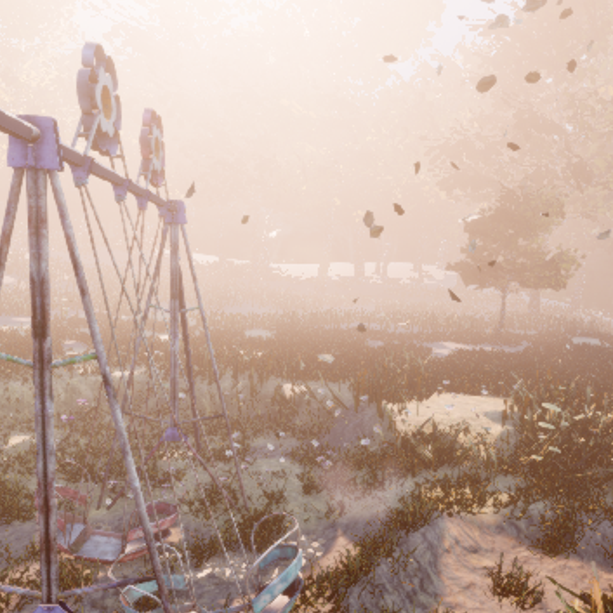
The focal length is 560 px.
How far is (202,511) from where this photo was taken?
11.3 m

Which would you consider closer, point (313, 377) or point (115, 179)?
point (115, 179)

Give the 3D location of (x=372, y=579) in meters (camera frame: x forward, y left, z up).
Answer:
(8.66, -1.09, -4.49)

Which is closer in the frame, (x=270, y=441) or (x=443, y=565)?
(x=443, y=565)

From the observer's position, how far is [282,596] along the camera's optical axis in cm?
734

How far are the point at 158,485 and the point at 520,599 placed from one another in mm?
8024

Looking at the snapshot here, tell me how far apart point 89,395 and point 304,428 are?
748cm

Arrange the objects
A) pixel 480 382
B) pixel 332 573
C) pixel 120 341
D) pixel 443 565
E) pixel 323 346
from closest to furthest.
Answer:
1. pixel 332 573
2. pixel 443 565
3. pixel 480 382
4. pixel 120 341
5. pixel 323 346

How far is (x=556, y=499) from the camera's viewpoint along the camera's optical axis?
1128cm

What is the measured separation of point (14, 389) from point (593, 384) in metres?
19.4

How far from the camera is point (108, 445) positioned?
15.2 m

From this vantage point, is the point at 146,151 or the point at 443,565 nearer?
the point at 146,151

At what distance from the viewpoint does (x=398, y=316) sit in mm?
41557

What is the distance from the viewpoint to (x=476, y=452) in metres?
13.1

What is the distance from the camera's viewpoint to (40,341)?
5063 mm

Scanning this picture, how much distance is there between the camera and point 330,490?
12409 mm

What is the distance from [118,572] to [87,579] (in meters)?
0.69

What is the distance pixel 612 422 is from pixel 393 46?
200ft

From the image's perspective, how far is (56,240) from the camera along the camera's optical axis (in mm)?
67041

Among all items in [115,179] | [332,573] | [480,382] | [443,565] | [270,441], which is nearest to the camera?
[115,179]

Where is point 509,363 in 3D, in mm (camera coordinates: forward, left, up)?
(24010, -9022, -2628)

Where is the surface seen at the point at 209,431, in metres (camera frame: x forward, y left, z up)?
(16.30, 2.84, -3.78)

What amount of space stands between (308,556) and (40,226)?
7543 millimetres
